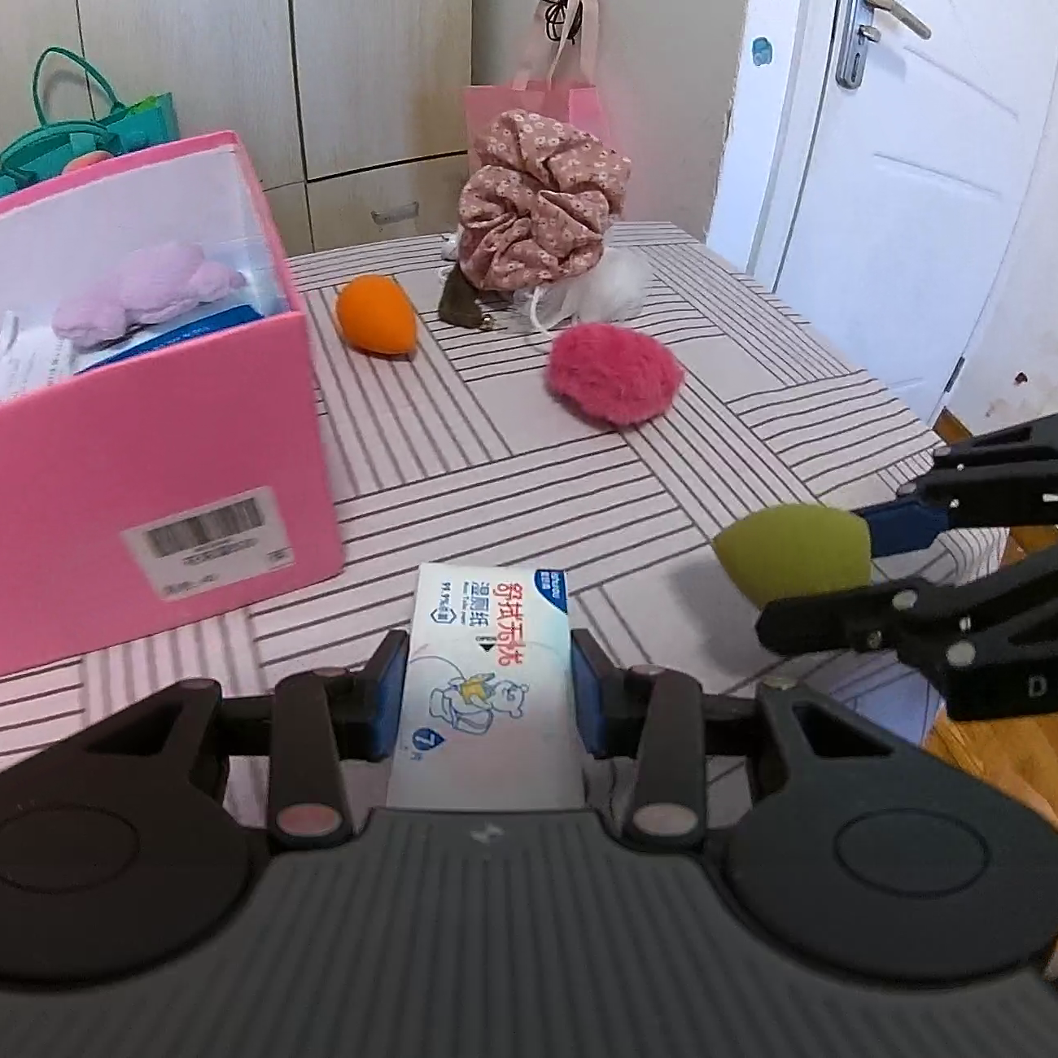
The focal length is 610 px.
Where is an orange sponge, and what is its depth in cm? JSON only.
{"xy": [378, 314], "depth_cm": 30.1}
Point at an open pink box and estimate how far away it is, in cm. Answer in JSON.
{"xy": [71, 487], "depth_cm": 14.0}
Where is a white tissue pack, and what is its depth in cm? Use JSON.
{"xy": [489, 651], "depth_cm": 14.4}
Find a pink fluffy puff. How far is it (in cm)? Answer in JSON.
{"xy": [614, 375], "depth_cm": 27.1}
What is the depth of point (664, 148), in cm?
65.9
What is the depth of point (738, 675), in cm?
19.7
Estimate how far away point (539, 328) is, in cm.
31.7
